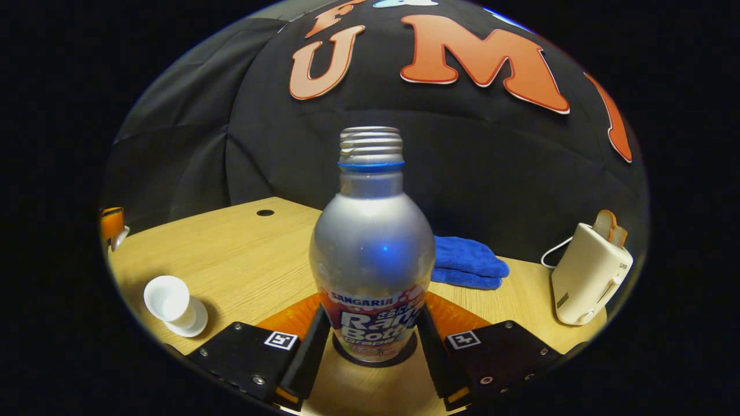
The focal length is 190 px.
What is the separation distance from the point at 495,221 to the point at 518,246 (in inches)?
3.86

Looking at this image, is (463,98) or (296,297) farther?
(463,98)

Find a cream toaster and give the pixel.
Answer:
(589, 277)

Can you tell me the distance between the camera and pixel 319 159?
18.10 inches

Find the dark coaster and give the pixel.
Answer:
(376, 364)

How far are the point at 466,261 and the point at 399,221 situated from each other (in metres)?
0.251

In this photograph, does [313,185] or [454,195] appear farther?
[313,185]

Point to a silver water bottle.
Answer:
(370,254)

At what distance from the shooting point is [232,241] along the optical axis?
0.988 ft

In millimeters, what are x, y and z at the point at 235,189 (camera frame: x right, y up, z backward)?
(-606, 120, -660)

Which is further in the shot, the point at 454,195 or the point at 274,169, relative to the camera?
the point at 274,169

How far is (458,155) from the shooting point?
303mm

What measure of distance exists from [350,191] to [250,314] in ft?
0.694

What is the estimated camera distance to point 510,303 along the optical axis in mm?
198

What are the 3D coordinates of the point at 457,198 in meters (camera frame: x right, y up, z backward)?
(0.167, 0.033, -0.338)

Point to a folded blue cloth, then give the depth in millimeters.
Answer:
(468, 263), 256 millimeters

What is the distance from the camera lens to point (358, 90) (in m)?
0.328

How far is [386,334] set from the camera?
0.088 meters

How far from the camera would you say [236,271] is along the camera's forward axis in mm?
220

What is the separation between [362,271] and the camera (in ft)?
0.227

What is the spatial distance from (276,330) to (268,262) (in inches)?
8.67

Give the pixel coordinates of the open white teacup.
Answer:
[167, 299]
